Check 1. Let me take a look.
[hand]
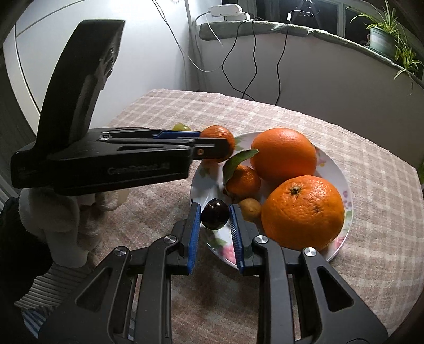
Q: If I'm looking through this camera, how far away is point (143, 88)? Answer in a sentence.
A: The camera sees point (143, 88) at a depth of 466 millimeters.
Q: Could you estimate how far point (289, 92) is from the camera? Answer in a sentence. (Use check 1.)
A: The distance from the camera to point (289, 92) comes out to 515 millimeters.
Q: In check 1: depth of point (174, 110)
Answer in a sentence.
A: The camera is separated from point (174, 110) by 344 millimeters.
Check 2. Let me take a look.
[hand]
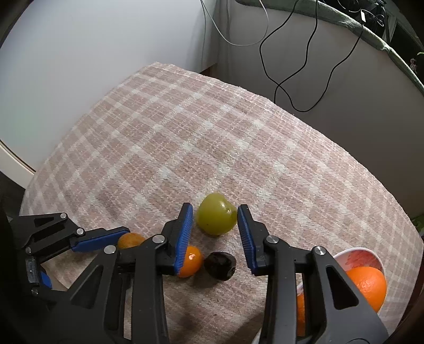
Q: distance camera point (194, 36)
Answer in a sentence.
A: Looking through the camera, point (194, 36) is about 343 millimeters away.
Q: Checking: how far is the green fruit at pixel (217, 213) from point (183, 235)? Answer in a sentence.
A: As the crow flies, the green fruit at pixel (217, 213) to point (183, 235) is 41 millimeters.
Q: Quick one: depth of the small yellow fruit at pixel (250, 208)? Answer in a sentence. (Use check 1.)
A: Relative to the camera, the small yellow fruit at pixel (250, 208) sits at a depth of 141 millimeters.
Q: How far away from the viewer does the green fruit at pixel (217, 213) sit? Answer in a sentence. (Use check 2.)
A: The camera depth at the green fruit at pixel (217, 213) is 121 millimeters.
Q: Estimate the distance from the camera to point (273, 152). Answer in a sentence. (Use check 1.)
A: By my estimate, point (273, 152) is 150 millimeters from the camera.
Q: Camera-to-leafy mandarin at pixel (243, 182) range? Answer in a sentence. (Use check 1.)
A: Seen from the camera, the leafy mandarin at pixel (243, 182) lies at a depth of 153 millimeters.
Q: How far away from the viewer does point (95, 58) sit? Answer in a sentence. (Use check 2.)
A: Seen from the camera, point (95, 58) lies at a depth of 182 millimeters.
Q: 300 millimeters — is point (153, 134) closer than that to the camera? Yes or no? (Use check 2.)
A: yes
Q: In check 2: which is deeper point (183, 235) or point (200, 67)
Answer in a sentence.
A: Seen from the camera, of point (183, 235) and point (200, 67) the further one is point (200, 67).
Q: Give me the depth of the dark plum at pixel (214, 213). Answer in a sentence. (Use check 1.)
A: From where the picture was taken, the dark plum at pixel (214, 213) is about 118 millimeters away.
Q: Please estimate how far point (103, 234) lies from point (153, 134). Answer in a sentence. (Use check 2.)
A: Point (153, 134) lies at a distance from point (103, 234) of about 126 millimeters.
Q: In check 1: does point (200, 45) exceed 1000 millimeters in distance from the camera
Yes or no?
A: no
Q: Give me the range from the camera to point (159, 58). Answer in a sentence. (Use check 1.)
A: Point (159, 58) sits 462 millimeters from the camera.
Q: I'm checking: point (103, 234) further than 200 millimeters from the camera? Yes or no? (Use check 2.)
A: no
